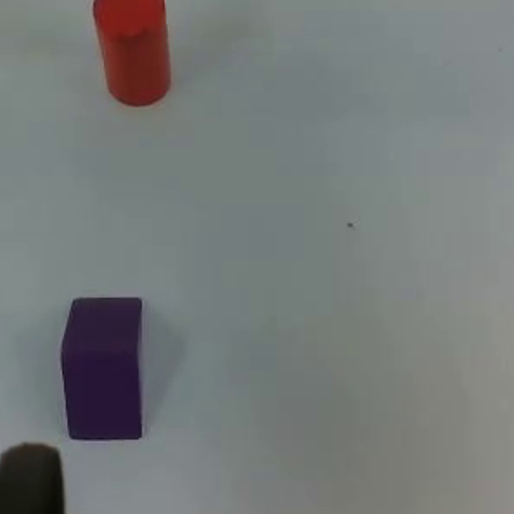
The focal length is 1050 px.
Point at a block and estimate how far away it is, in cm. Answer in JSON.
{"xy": [106, 366], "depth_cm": 38.7}
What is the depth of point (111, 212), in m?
0.458
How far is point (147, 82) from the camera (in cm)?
45.9
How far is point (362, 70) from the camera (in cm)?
47.4
